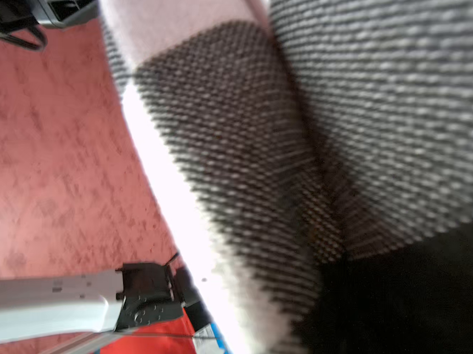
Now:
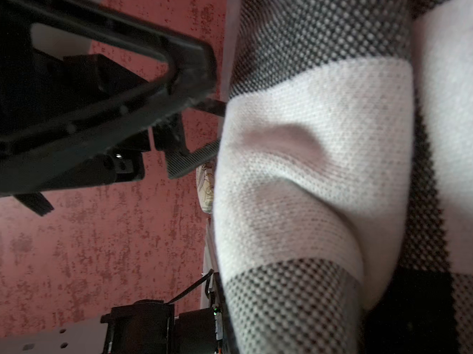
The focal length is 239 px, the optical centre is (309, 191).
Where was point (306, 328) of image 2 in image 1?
moved
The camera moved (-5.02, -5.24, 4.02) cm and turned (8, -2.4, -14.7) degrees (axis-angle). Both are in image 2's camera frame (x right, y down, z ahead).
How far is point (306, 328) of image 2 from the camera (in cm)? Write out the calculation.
Same point in image 1: it moved, so can't triangulate
Depth by eye ≈ 5.7 cm
